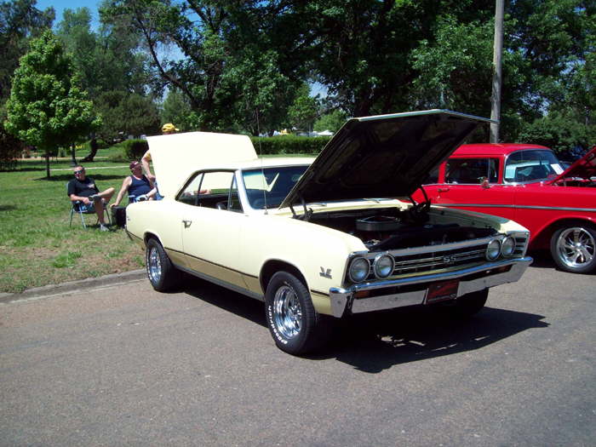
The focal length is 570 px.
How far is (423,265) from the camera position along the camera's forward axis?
4488 mm

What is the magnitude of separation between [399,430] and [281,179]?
115 inches

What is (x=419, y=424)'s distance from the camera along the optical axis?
11.4 ft

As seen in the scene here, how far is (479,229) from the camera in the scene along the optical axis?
16.9ft

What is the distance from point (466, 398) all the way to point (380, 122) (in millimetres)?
2213

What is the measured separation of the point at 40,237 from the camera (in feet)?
31.9

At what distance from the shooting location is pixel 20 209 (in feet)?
44.7

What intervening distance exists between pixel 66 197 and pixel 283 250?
1277 cm

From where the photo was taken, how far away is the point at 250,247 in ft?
16.6

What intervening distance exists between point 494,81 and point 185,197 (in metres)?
8.86

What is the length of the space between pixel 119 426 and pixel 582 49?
65.5 feet

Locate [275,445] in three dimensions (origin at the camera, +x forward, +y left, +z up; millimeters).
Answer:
(3289, 129, -1275)

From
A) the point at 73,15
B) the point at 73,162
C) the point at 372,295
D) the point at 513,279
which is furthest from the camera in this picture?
the point at 73,15

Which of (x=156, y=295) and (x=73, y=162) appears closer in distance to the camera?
(x=156, y=295)

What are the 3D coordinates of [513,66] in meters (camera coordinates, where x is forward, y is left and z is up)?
(14.93, -5.62, 4.08)

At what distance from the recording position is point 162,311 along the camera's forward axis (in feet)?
20.4

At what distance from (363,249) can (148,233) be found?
3713 millimetres

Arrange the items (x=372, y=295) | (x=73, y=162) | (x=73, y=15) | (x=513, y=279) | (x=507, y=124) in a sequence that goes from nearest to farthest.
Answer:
1. (x=372, y=295)
2. (x=513, y=279)
3. (x=507, y=124)
4. (x=73, y=162)
5. (x=73, y=15)

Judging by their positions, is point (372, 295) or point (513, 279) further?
point (513, 279)

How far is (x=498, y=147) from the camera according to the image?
8.54 meters

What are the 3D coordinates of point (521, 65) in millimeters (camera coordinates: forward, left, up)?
(15648, -6101, 4300)

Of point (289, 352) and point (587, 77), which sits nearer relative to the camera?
point (289, 352)

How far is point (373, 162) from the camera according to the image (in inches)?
210
